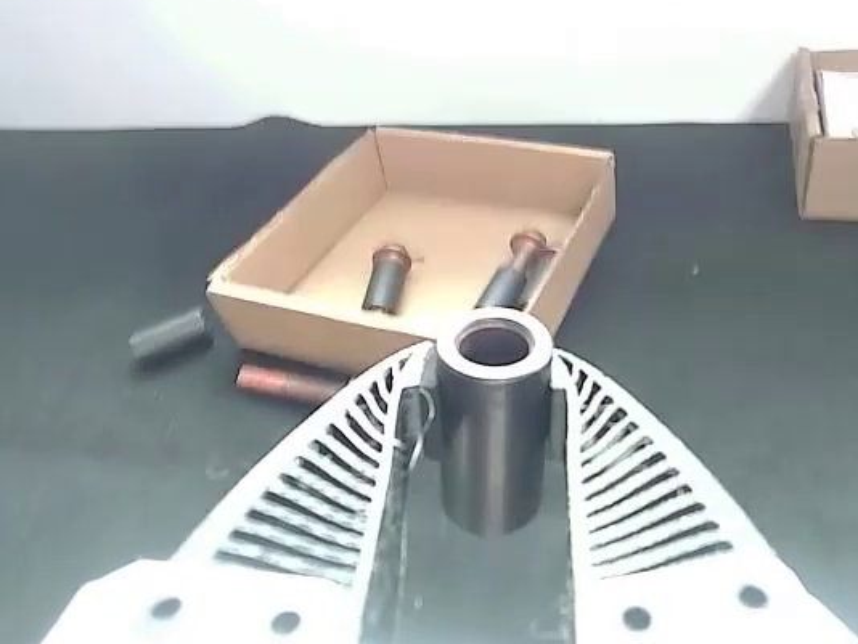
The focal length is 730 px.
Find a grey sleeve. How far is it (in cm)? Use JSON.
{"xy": [494, 421], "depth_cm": 12.2}
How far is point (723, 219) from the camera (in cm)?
41.3
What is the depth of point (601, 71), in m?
0.50
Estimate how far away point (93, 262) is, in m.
0.46
